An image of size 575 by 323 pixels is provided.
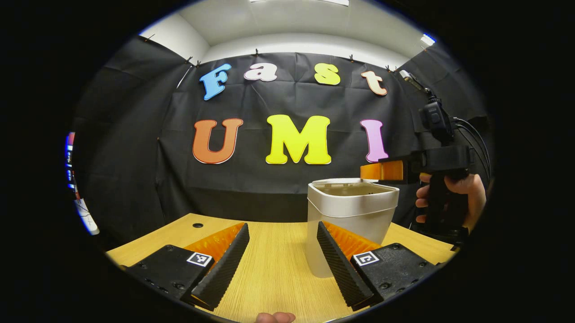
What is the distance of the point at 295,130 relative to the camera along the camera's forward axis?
674 millimetres

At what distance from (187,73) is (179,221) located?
1093 millimetres

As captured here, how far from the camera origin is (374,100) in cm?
69.7

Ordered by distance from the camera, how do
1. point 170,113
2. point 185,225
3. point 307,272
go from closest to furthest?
point 307,272 → point 185,225 → point 170,113

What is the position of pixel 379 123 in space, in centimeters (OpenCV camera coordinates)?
(54.8, -28.2, 67.4)

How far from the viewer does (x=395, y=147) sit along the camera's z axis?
0.68 meters

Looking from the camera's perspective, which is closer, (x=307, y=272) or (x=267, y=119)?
(x=307, y=272)

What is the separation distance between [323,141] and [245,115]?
1.374 ft

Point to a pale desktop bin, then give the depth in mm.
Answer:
(352,211), 199 mm

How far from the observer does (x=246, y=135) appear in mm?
666

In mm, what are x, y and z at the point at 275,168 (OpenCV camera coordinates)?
(-50, 12, 660)

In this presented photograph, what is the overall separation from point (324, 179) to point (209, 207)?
23.76 inches

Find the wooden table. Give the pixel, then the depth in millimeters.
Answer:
(269, 269), 287 millimeters

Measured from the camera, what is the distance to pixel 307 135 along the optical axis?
2.212 feet

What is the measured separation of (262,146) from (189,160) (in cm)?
39.9

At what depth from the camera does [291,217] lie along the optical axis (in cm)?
64.3

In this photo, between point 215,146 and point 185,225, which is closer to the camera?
point 185,225

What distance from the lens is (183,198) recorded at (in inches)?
24.50

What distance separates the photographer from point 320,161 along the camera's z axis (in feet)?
2.19
